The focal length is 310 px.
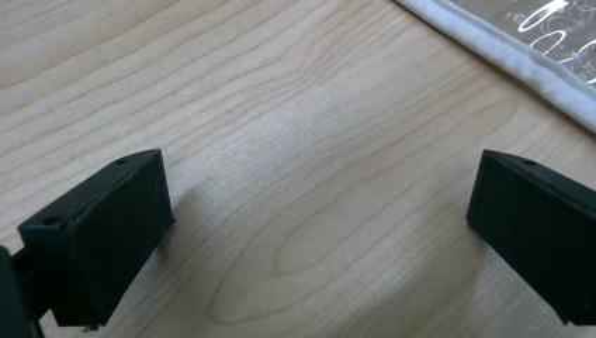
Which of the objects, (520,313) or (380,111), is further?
(380,111)

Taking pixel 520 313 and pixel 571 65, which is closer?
pixel 520 313

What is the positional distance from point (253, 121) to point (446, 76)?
0.247 feet

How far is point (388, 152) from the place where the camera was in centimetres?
10.4

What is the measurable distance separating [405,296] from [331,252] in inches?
0.94

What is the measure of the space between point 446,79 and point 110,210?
0.117 meters

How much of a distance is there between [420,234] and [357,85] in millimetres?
58

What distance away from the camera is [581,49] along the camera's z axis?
12.0 cm

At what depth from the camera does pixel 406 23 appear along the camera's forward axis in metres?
0.127

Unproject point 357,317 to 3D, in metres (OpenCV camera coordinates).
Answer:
(0.016, 0.041, 0.084)

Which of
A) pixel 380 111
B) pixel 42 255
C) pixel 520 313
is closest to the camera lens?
pixel 42 255

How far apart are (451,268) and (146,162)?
3.51 inches

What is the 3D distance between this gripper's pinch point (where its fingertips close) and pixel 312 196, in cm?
1.7

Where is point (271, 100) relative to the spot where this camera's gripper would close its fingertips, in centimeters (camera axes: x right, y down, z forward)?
(-1.4, -2.0, 0.3)

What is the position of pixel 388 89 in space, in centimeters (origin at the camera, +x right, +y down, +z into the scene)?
(3.4, -3.0, 11.4)

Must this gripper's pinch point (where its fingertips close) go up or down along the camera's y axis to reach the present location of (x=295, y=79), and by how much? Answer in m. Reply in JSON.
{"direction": "up", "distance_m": 0.029}

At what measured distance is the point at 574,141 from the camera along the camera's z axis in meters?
0.106

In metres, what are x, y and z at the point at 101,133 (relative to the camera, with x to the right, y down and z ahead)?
(-0.068, -0.013, 0.105)

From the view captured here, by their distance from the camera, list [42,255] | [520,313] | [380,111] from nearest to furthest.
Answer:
1. [42,255]
2. [520,313]
3. [380,111]

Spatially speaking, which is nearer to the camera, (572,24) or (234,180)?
(234,180)

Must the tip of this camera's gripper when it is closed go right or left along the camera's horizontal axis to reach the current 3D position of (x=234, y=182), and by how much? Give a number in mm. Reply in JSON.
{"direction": "left", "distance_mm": 25}

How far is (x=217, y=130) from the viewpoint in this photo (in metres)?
0.106

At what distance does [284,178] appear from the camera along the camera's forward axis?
100 mm

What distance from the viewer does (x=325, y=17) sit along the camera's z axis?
127 mm

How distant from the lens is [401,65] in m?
0.118

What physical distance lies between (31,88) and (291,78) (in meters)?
0.096

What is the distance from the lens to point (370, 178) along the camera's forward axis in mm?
100
